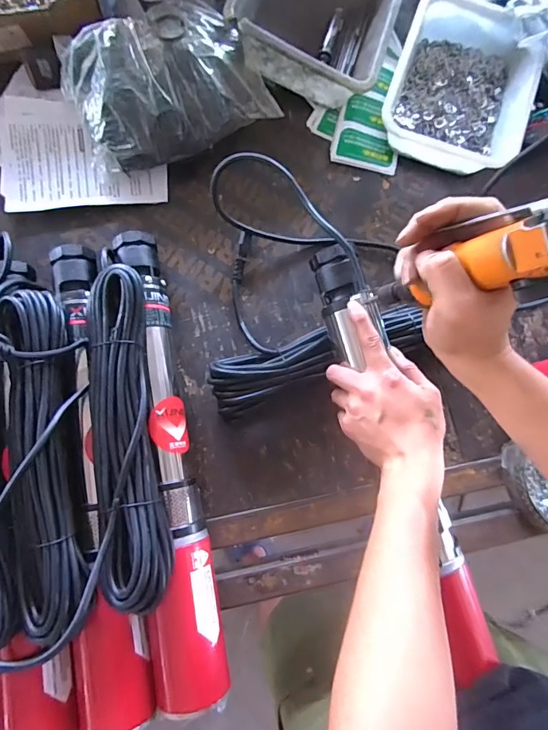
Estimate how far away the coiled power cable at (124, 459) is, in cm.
42.3
